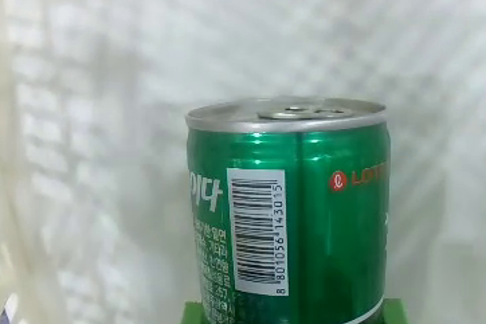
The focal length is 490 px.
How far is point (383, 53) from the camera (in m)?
0.15
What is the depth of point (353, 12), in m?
0.15
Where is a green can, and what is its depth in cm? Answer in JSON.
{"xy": [289, 299], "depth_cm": 11.1}
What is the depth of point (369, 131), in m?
0.11
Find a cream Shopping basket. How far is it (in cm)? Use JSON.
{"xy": [42, 125], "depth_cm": 16.1}
